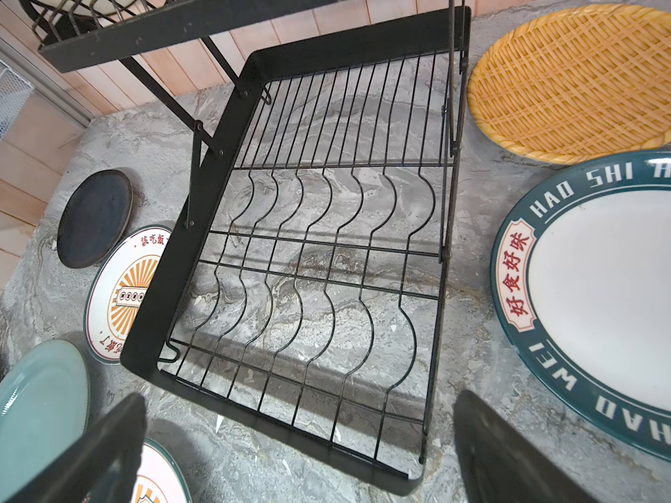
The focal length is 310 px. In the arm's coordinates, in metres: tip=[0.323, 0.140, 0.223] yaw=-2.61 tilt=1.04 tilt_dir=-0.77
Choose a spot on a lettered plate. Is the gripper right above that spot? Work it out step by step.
Lettered plate: pixel (631, 265)
Going straight down, the gripper lands at: (396, 415)
Gap right in the image ≈ 0.189 m
Gap up in the image ≈ 0.093 m
Image right, in the arm's axes = (cos(yaw), sin(yaw)) = (cos(-2.61), sin(-2.61)) = (-0.862, -0.507)
Image up, in the arm's axes = (-sin(yaw), cos(yaw)) = (0.507, -0.862)
Move = gap right × image right + gap up × image up = 0.189 × (-0.862, -0.507) + 0.093 × (0.507, -0.862) = (-0.116, -0.176) m
Goal = tip + move = (0.323, 0.140) + (-0.116, -0.176) = (0.207, -0.036) m
Length of the move = √((-0.116)² + (-0.176)²) = 0.211 m
Lined up (within 0.02 m)? 0.211 ≥ 0.02, so no
